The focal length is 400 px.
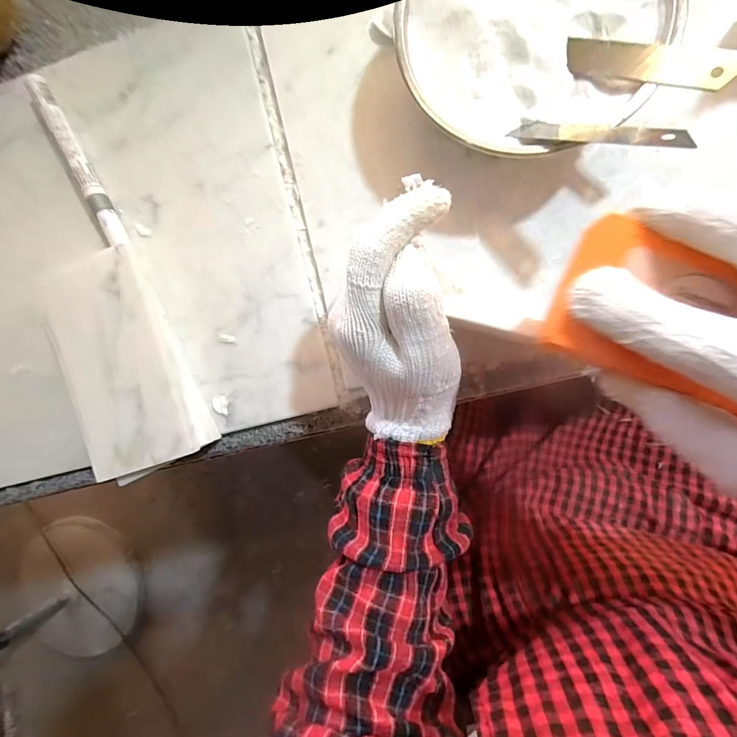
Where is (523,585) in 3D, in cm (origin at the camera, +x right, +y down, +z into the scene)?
(11.9, 16.6, 31.0)

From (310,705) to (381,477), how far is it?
12.4cm

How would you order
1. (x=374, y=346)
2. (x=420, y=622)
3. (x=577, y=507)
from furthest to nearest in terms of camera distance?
(x=577, y=507) → (x=420, y=622) → (x=374, y=346)

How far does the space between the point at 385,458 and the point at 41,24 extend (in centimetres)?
43.0

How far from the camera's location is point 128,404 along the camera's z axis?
0.906 ft

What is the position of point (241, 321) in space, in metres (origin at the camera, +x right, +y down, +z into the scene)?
(-0.093, -0.035, 0.297)

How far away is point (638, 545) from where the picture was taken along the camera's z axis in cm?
32.2

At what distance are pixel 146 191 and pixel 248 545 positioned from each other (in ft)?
3.49

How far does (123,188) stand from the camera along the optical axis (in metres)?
0.30

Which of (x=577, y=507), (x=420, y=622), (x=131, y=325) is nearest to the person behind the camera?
(x=420, y=622)

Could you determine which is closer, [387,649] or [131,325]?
[387,649]

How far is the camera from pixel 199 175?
0.30 meters

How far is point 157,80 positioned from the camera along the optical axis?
0.30 metres

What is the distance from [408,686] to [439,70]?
0.34 metres

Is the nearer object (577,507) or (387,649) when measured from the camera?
(387,649)

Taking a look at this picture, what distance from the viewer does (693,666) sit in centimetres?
17.7

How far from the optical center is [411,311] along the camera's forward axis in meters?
0.19

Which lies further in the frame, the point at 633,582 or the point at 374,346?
the point at 633,582

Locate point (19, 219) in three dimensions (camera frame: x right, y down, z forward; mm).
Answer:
(-267, -114, 310)

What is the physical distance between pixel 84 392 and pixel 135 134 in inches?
7.66

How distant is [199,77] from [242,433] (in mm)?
264

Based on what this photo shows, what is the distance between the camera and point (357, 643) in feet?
0.70

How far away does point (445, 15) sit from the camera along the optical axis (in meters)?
0.23
